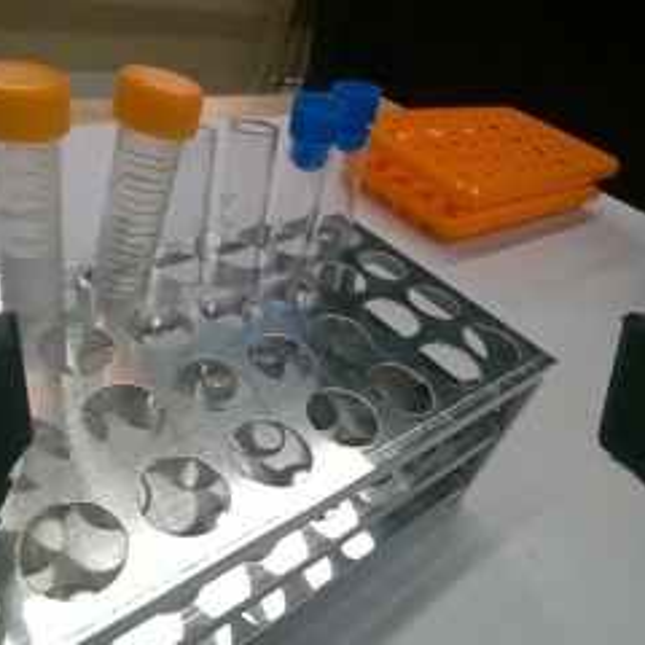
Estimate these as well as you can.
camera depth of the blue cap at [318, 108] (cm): 17.7
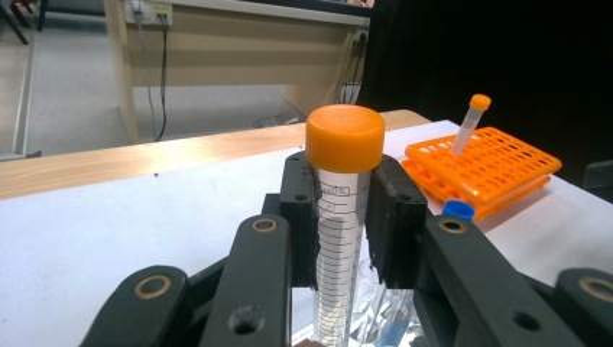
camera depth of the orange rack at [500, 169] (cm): 41.5
